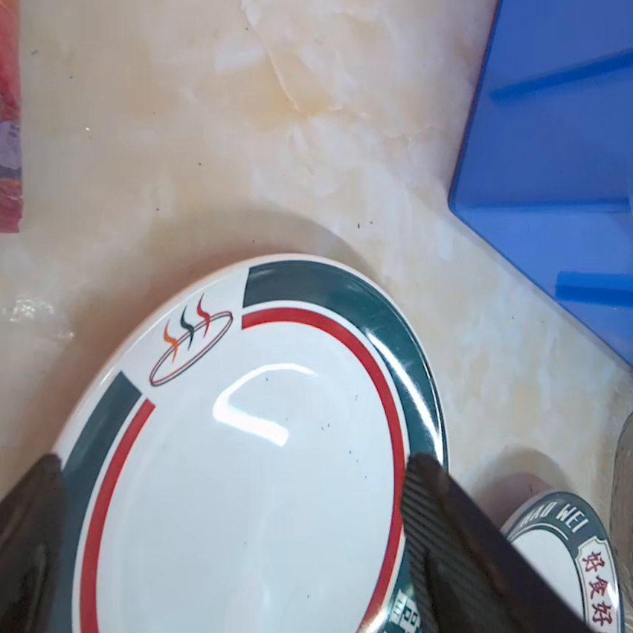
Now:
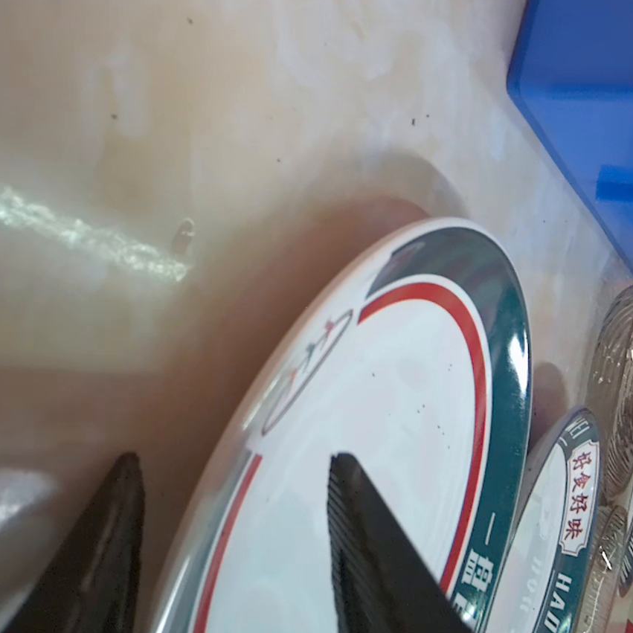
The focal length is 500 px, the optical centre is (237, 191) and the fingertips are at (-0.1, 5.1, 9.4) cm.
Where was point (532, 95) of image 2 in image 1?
[467, 209]
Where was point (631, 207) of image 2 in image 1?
[606, 311]
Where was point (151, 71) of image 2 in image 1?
[177, 188]
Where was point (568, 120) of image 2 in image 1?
[510, 230]
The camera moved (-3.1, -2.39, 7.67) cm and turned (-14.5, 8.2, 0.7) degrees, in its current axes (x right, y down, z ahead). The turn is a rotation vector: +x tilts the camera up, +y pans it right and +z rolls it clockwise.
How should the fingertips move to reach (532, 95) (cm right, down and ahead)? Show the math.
Match in image 1: (467, 209)
Lens distortion: small
With the camera's turn undone = (467, 209) rotated by (14.5, -8.2, -0.7) degrees = (388, 81)
Parallax in x = 388 - 532 = -144 px
Pixels from centre = 388 - 237 = 151 px
Depth = (focal length * move right - pixels from centre * move ahead) / parallax = (500 * (-3.1) - 151 * 7.67) / (-144) = (-1550 - 1158.17) / (-144) = -2708.17 / (-144) = 18.8 cm
Right of the camera ~ 11.2 cm
Down from the camera ~ -3.4 cm
From the fingertips = (right, down, depth) - fingertips = (11.2, -3.4, 18.8) - (-0.1, 5.1, 9.4) = (11.3, -8.5, 9.4) cm
Would the fingertips close on that exact spot? no
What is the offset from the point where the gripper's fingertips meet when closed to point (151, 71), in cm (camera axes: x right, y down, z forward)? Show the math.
Match in image 1: (177, 188)
Lens distortion: small
With the camera's turn undone = (177, 188) rotated by (14.5, -8.2, -0.7) degrees = (98, 58)
Parallax in x = 98 - 151 = -53 px
Pixels from centre = 98 - 237 = -139 px
Depth = (focal length * move right - pixels from centre * move ahead) / parallax = (500 * (-3.1) - (-139) * 7.67) / (-53) = (-1550 - (-1066.13)) / (-53) = -483.87 / (-53) = 9.1 cm
Right of the camera ~ -1.6 cm
Down from the camera ~ -2.0 cm
From the fingertips = (right, down, depth) - fingertips = (-1.6, -2.0, 9.1) - (-0.1, 5.1, 9.4) = (-1.5, -7.1, -0.3) cm
Would the fingertips close on that exact spot? no
